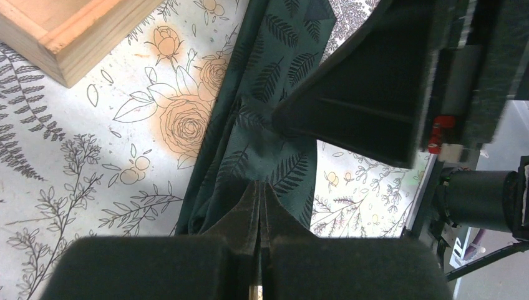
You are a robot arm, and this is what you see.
Input: 50 millimeters forward along the gripper axis — would that still leave it short of the wooden tray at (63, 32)? Answer yes or no.
Output: no
